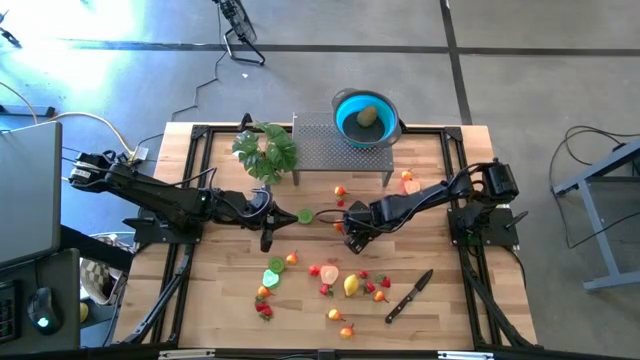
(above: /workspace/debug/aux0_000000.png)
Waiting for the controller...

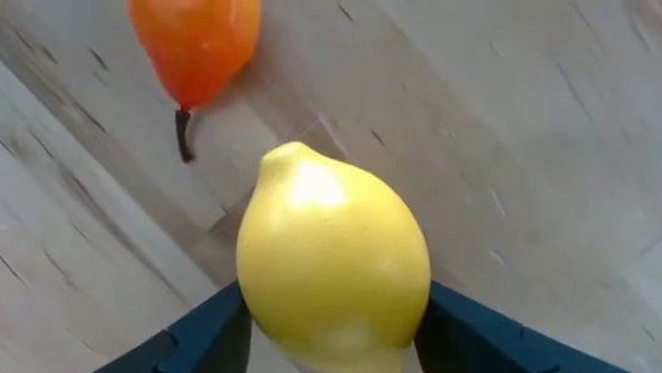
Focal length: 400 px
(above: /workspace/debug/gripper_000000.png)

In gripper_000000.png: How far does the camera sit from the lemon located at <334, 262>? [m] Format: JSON {"estimate_m": 0.080}
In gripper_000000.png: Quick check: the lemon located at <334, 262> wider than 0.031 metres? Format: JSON {"estimate": true}
